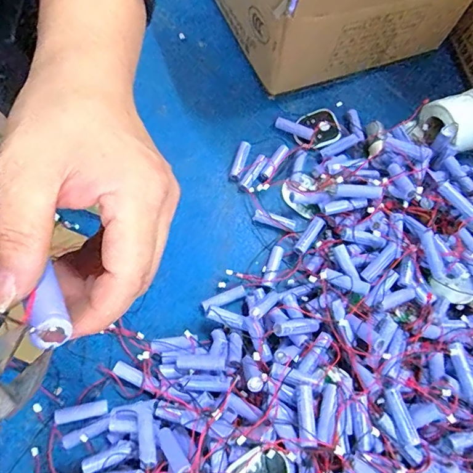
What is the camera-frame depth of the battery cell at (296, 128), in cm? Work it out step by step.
Edge pixels: (275, 121), (312, 136)
Real size across the line of sight ≈ 5.2 cm
Apparent size = √((312 - 275)² + (136 - 121)²) = 40 px
Focal length ≈ 430 px
Distance from the camera = focal length · real size / apparent size = 430 · 5.2 / 40 = 55.9 cm
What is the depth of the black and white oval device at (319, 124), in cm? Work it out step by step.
Edge pixels: (294, 140), (337, 120)
Real size across the line of sight ≈ 6.2 cm
Apparent size = √((337 - 294)² + (140 - 120)²) = 47 px
Distance from the camera = focal length · real size / apparent size = 430 · 6.2 / 47 = 56.7 cm
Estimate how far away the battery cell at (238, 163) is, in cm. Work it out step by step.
Edge pixels: (246, 141), (233, 180)
Real size across the line of sight ≈ 5.2 cm
Apparent size = √((246 - 233)² + (180 - 141)²) = 41 px
Distance from the camera = focal length · real size / apparent size = 430 · 5.2 / 41 = 54.5 cm
